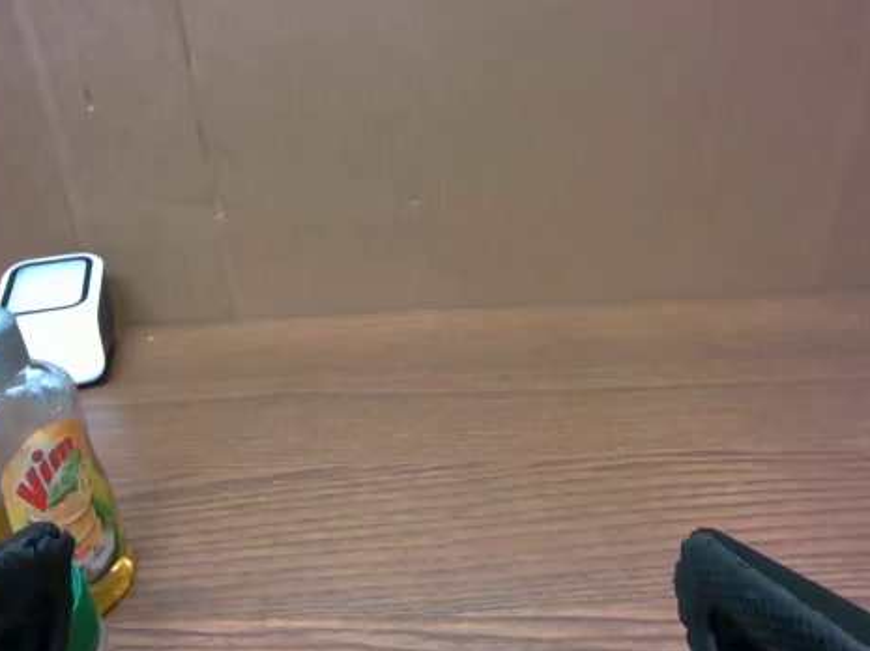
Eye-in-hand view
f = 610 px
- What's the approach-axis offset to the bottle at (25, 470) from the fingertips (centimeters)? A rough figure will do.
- 14 centimeters
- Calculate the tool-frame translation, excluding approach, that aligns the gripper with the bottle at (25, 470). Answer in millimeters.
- left by 159 millimeters, then down by 92 millimeters
